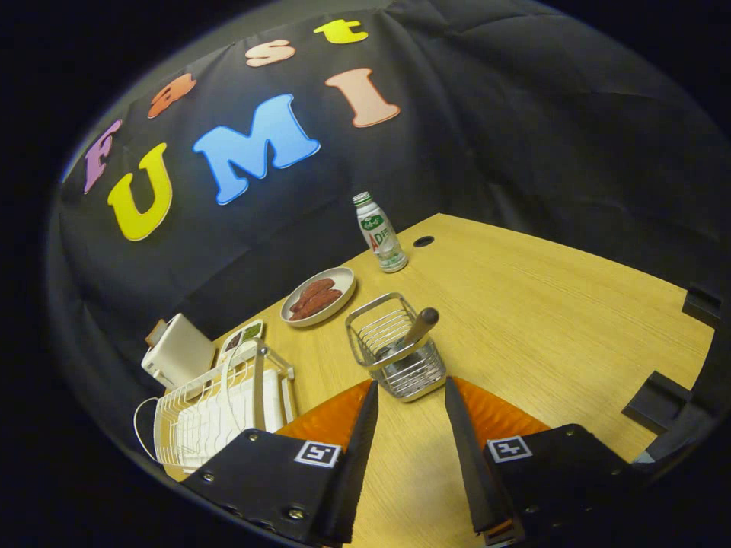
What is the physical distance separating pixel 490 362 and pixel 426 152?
762mm

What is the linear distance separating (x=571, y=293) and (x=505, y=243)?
0.221 metres

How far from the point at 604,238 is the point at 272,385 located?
0.811m

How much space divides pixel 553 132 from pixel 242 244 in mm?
936

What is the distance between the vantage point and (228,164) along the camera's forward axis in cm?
59.4

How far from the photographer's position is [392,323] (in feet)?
1.229

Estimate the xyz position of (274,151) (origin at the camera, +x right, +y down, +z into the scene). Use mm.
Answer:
(-285, -408, 620)

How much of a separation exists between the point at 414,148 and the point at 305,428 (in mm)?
846

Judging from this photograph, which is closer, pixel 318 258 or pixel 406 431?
pixel 406 431

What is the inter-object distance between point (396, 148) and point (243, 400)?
84.3cm

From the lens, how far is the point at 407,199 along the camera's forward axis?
2.507ft

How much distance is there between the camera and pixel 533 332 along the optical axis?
0.731 ft

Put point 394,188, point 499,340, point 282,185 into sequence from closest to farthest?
point 499,340 → point 282,185 → point 394,188

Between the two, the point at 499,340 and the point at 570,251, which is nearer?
the point at 499,340

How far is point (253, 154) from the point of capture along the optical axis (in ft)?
1.990

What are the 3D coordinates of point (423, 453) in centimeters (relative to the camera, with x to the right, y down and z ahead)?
(4.2, 18.4, 16.3)

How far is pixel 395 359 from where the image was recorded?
20.6cm

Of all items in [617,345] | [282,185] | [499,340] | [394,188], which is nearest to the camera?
[617,345]

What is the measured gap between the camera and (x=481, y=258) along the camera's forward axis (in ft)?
1.392

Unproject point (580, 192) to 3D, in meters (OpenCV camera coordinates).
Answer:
(0.524, -0.253, 0.421)

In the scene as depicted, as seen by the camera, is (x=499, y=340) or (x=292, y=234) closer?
(x=499, y=340)

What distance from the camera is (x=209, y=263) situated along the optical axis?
67.0 centimetres

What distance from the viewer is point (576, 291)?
0.756 feet
